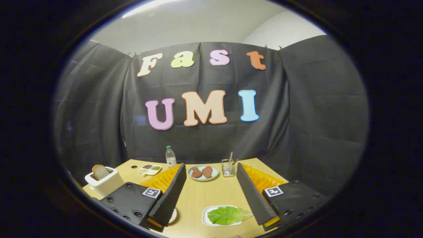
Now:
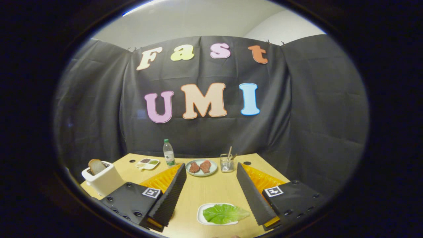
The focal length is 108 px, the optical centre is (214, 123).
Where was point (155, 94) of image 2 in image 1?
[156, 101]
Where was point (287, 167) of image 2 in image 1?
[287, 170]
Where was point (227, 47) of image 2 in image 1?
[226, 54]
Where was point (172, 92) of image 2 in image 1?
[172, 100]
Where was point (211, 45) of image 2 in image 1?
[211, 52]
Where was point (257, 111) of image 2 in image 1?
[257, 117]
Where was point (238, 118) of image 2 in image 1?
[238, 124]
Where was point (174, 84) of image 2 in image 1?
[175, 91]
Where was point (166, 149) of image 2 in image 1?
[168, 155]
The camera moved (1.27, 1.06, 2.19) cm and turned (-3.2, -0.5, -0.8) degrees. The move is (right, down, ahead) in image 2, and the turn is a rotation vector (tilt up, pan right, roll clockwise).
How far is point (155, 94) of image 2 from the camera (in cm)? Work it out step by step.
Match in image 1: (156, 101)
Lens distortion: too large to triangulate
Depth ~ 85.0 cm
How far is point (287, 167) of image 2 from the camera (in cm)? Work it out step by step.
Match in image 1: (287, 170)
Lens distortion: too large to triangulate
Depth ~ 88.9 cm
